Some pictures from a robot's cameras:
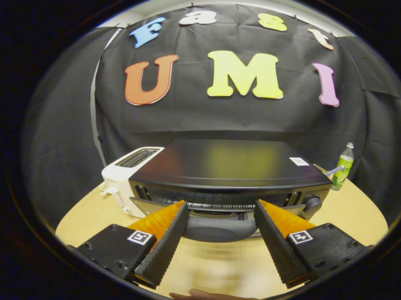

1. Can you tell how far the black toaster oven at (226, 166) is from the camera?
approximately 20.9 cm
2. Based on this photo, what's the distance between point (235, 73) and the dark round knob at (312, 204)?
approximately 60.8 cm
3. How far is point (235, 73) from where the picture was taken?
approximately 49.9 cm
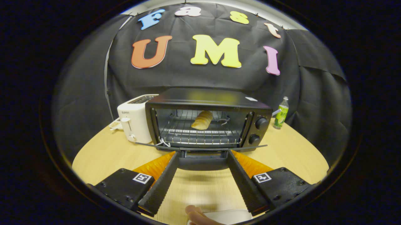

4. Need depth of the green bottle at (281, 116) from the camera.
approximately 42.6 cm
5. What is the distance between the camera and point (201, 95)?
approximately 27.2 cm
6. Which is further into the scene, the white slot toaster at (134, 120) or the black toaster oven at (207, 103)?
the white slot toaster
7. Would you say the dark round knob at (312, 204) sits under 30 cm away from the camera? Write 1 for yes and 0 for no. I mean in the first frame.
1
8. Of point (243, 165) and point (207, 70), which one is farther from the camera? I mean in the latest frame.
point (207, 70)
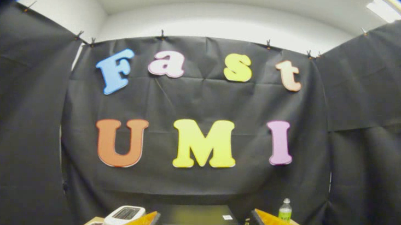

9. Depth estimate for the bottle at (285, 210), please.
approximately 58.6 cm
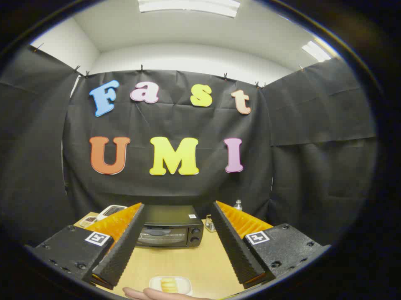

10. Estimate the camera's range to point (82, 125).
approximately 74.5 cm
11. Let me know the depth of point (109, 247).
approximately 4.9 cm
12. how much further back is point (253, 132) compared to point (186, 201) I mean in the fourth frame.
approximately 27.2 cm
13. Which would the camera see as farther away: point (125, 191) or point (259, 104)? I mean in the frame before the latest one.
point (259, 104)
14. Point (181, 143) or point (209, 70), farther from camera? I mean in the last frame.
point (209, 70)
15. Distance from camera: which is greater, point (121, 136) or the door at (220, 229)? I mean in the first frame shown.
point (121, 136)
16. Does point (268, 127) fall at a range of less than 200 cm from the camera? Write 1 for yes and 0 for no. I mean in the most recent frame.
1
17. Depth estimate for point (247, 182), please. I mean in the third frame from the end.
approximately 6.5 cm
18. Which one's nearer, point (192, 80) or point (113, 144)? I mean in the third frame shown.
point (113, 144)
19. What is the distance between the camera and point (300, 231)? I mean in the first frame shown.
approximately 5.4 cm
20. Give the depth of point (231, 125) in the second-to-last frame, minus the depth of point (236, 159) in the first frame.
79.2 cm
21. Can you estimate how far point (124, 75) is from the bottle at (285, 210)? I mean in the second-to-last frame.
approximately 125.7 cm
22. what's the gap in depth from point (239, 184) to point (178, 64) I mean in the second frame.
approximately 46.3 cm
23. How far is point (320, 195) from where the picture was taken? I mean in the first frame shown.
approximately 13.5 cm
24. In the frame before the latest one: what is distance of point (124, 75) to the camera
approximately 110.0 cm
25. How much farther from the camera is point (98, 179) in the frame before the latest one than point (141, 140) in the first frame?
17.7 cm
